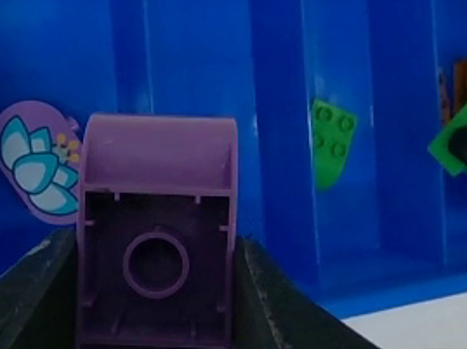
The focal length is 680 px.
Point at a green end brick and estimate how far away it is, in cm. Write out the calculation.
Pixel: (330, 124)
Edge pixels: (334, 106), (334, 183)
Apparent size = 183 - 106 = 77 px
Actual size ≈ 4.4 cm
Distance from the camera = focal length · actual size / apparent size = 680 · 4.4 / 77 = 38.9 cm
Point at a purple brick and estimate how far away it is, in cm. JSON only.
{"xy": [157, 190], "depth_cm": 13.6}
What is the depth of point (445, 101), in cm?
43.2
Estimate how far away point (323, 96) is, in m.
0.408
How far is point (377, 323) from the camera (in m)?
0.439
